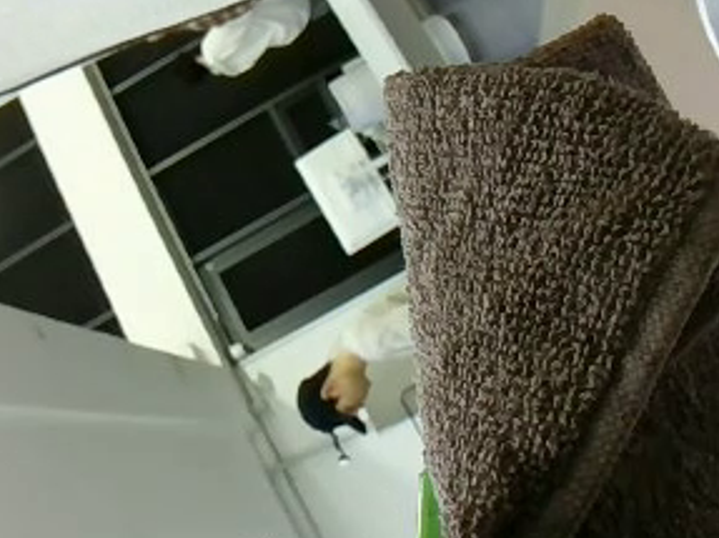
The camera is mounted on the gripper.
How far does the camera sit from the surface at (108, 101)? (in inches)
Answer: Estimated at 230 inches.
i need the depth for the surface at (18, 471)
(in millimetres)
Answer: Roughly 3072 millimetres.
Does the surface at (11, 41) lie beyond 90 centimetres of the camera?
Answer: no
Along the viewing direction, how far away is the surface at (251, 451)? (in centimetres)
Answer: Roughly 576 centimetres from the viewpoint.
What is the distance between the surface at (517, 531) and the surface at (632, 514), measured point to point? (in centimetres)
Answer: roughly 3 centimetres
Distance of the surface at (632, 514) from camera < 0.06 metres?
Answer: no
